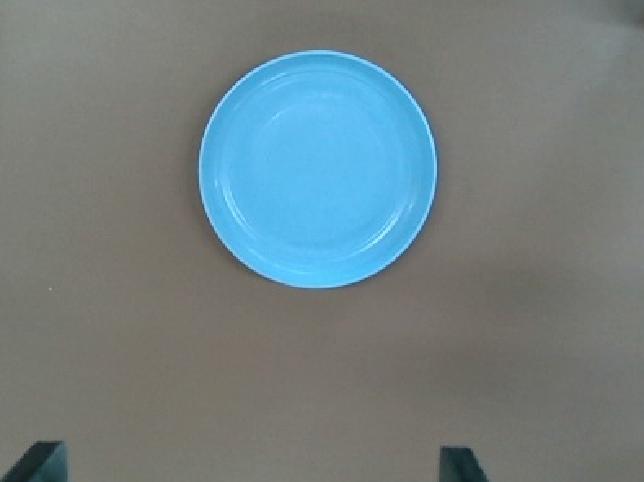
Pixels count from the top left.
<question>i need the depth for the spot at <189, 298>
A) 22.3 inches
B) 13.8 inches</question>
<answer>A) 22.3 inches</answer>
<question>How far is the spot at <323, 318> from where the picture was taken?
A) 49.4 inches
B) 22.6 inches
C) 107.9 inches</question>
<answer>B) 22.6 inches</answer>
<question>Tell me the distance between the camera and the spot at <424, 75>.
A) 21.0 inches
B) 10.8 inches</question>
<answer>A) 21.0 inches</answer>
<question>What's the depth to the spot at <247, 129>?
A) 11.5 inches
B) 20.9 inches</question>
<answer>B) 20.9 inches</answer>
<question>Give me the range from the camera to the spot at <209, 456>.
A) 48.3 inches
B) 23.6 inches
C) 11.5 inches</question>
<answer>B) 23.6 inches</answer>
